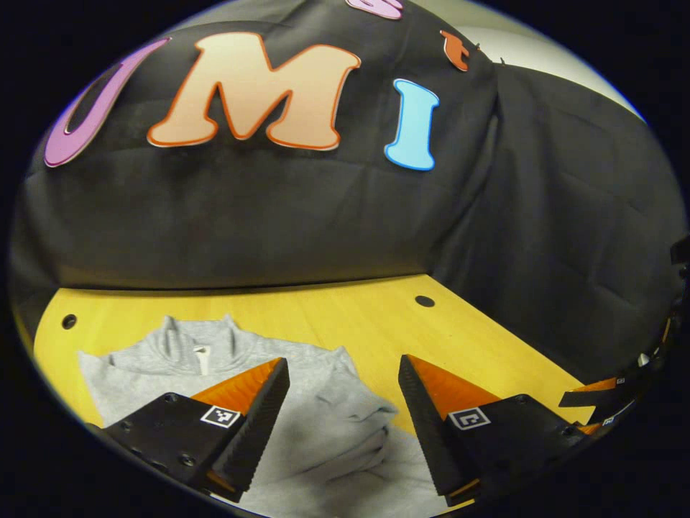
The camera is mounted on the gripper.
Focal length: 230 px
depth from camera for the black cloth wall @ column 262, row 223
(Unit: centimetres) No need to be exact.
38 centimetres
depth from camera for the grey garment @ column 320, row 424
(Unit: centimetres) No need to be exact.
19 centimetres
depth from camera for the sleeve @ column 356, row 410
(Unit: centimetres) No need to be exact.
21 centimetres
depth from camera for the yellow wooden worktop @ column 348, row 324
(Unit: centimetres) No need to be exact.
39 centimetres
depth from camera for the surface at column 502, row 314
(Unit: centimetres) No need to be exact.
73 centimetres
depth from camera for the surface at column 358, row 132
(Unit: centimetres) No need to be exact.
38 centimetres
how far away is the sleeve @ column 356, row 410 from the yellow wooden worktop @ column 348, row 324
(Unit: centimetres) No need to be exact.
19 centimetres
